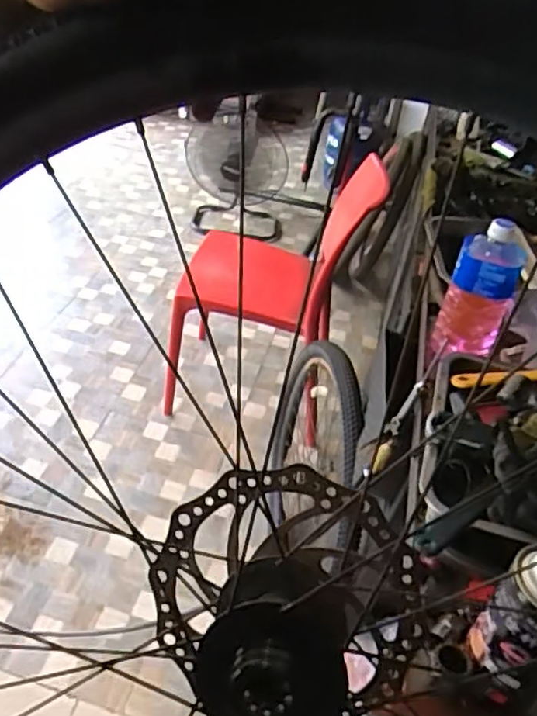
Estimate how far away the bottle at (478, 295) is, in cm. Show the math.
Opposite edges: (505, 218), (459, 354)
Actual span ≈ 20.0 cm
Apparent span = sqrt((505 - 459)^2 + (354 - 218)^2) = 144 px
Focal length ≈ 620 px
Depth = focal length * actual span / apparent span = 620 * 20.0 / 144 = 86.1 cm
